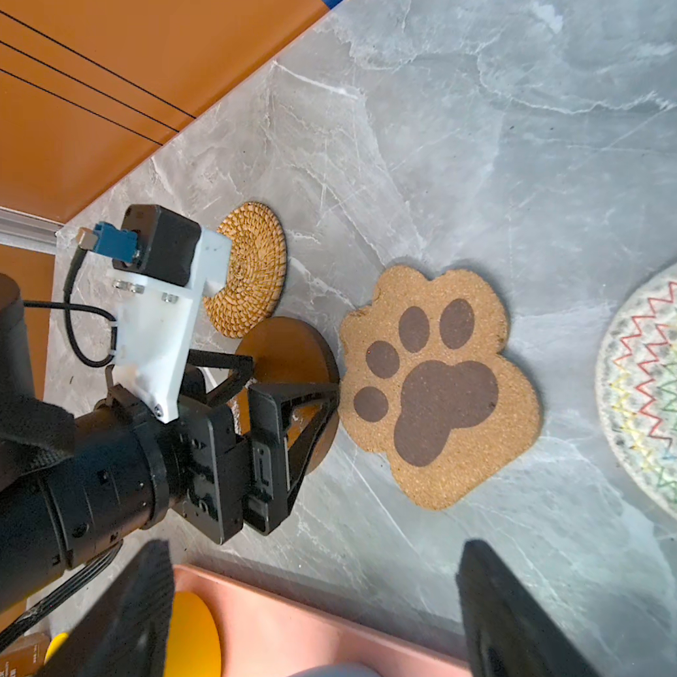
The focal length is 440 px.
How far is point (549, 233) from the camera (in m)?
0.216
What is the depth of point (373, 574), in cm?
25.6
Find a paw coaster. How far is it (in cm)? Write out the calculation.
Location: (438, 406)
Opposite edges: (373, 298), (499, 468)
Span in pixels = √((499 − 373)² + (468 − 298)²) = 212 px
True span ≈ 11.2 cm
Depth = focal length × true span / span in pixels = 440 × 11.2 / 212 = 23.2 cm
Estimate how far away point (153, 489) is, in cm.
20.0
